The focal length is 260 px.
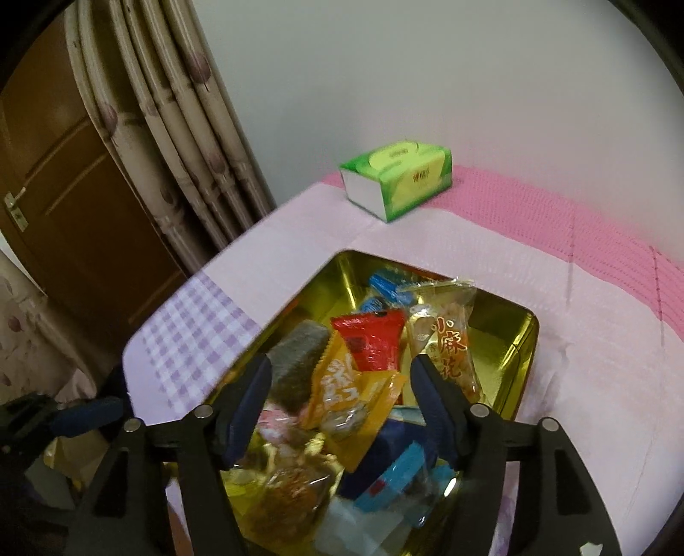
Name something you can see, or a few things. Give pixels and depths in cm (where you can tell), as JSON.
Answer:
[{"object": "red packet", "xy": [372, 342], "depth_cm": 21.2}, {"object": "clear twisted-dough packet", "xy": [449, 338]}, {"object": "orange snack packet", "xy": [349, 395], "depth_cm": 16.2}, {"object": "green tissue box", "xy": [398, 179], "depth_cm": 31.7}, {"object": "gold metal tray", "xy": [524, 346], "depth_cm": 16.1}, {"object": "wooden door", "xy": [56, 184]}]

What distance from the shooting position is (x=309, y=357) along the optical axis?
0.180 meters

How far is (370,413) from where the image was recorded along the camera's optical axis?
150 mm

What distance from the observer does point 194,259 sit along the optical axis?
2.915ft

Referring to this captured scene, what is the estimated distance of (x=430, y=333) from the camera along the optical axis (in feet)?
0.580

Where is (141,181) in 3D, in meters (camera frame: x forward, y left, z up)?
(0.618, 0.643, 0.345)

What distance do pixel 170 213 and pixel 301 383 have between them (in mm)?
869

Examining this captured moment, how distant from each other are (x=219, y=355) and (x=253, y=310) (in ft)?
0.219

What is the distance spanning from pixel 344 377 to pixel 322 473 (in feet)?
0.237

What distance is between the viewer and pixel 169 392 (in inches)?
9.66

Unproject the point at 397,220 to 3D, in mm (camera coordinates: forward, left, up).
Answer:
(344, -76, 91)

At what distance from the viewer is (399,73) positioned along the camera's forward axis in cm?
33.7

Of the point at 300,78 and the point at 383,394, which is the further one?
the point at 300,78

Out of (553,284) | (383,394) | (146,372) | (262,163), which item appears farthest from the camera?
(262,163)

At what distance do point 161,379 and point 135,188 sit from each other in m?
0.707

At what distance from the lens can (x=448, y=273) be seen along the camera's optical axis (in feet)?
0.875

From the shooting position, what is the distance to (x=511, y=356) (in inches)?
7.10

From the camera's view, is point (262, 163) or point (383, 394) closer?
point (383, 394)
